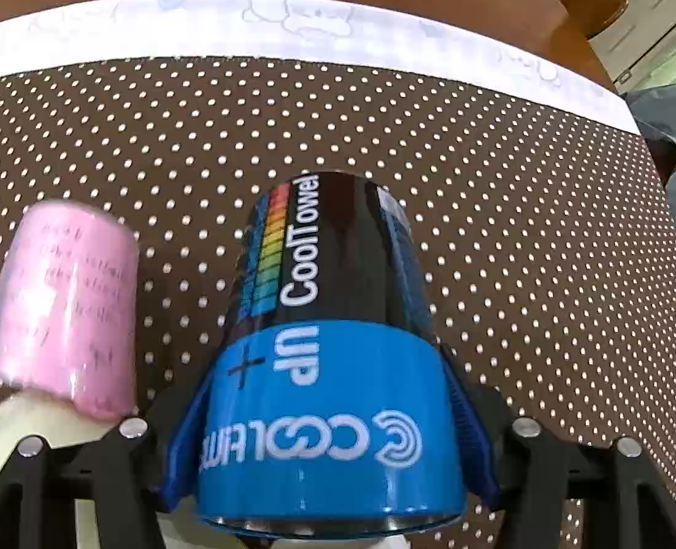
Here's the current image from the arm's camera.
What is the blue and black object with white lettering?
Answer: It is a cylindrical container labelled CoolTowel.
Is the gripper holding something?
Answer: Yes, it is.
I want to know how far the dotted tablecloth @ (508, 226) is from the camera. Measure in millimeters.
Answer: 227 millimetres
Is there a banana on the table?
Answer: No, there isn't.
